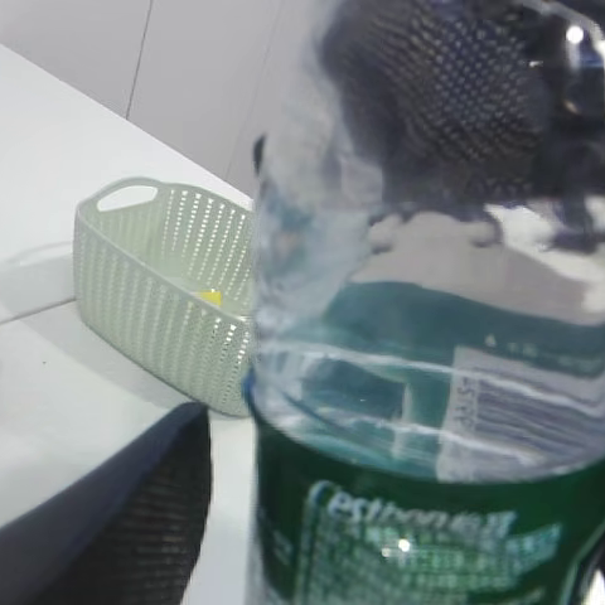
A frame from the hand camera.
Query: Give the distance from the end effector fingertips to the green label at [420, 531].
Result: About 56 mm from the green label at [420, 531].
